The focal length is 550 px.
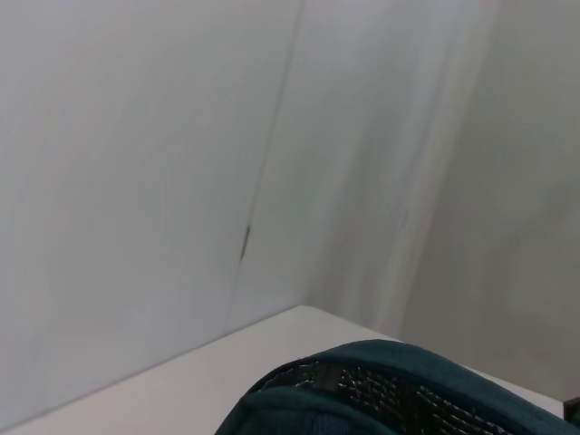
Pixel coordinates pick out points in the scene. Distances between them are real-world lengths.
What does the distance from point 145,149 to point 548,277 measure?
1262mm

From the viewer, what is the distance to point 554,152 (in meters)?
1.411

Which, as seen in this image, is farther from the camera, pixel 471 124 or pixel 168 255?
pixel 471 124

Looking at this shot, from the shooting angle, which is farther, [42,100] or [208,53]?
[208,53]

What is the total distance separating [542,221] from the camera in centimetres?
142.7

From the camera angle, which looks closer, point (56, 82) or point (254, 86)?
point (56, 82)

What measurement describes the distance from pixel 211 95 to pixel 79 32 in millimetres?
159

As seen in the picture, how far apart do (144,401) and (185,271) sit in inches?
5.17

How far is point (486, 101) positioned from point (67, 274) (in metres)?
1.342

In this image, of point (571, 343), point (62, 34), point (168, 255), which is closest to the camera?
point (62, 34)

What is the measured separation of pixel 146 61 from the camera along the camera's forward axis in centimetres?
43.3

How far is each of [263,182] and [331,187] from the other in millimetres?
211

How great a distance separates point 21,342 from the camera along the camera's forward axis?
1.334ft

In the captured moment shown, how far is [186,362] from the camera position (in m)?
0.589

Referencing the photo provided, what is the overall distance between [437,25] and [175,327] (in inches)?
30.74

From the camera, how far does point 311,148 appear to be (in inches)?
29.02

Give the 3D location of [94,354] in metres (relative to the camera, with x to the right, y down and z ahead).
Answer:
(-0.164, 0.117, 0.481)

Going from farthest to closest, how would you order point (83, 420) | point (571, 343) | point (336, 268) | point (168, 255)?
1. point (571, 343)
2. point (336, 268)
3. point (168, 255)
4. point (83, 420)

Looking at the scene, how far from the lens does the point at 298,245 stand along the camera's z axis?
80.0cm

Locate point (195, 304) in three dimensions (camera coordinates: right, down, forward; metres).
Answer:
(-0.097, 0.093, 0.602)

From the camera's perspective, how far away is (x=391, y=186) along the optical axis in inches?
43.83

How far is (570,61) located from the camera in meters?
1.394

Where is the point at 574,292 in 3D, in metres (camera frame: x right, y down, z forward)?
(0.726, 0.181, 1.396)
